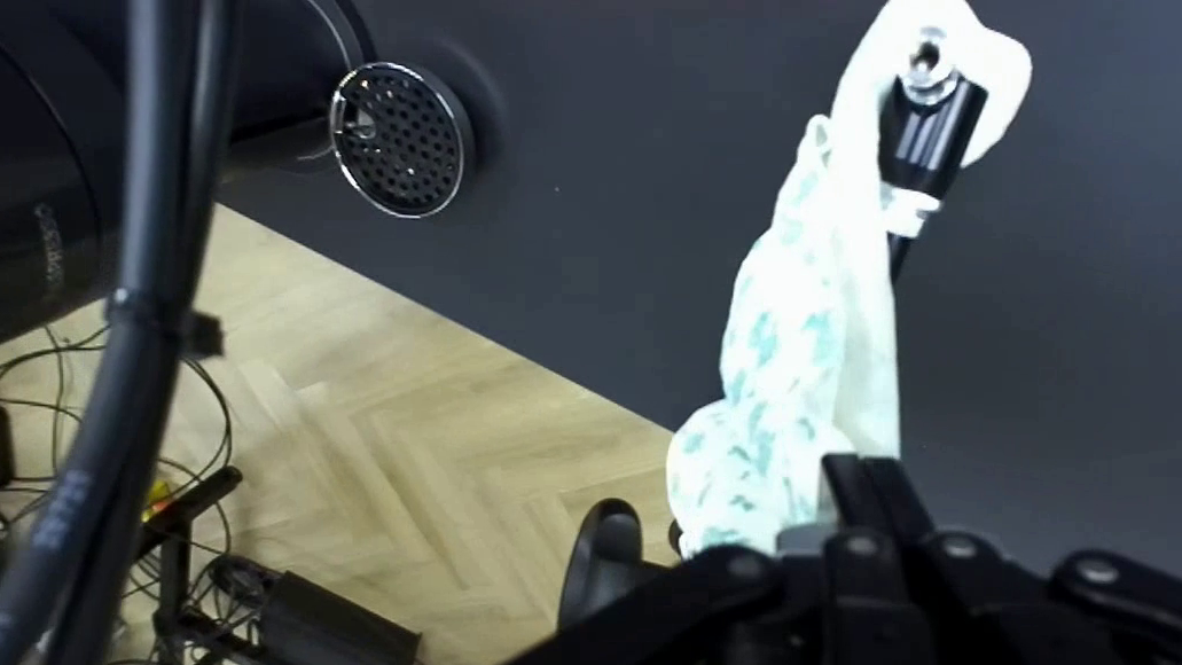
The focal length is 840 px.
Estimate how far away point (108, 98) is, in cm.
34.1
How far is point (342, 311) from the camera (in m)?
1.625
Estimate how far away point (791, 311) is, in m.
0.198
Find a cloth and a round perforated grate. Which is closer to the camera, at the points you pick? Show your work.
Cloth: at (807, 357), depth ≈ 19.2 cm
Round perforated grate: at (400, 122), depth ≈ 50.3 cm
Depths: 19.2 < 50.3
Closer: cloth
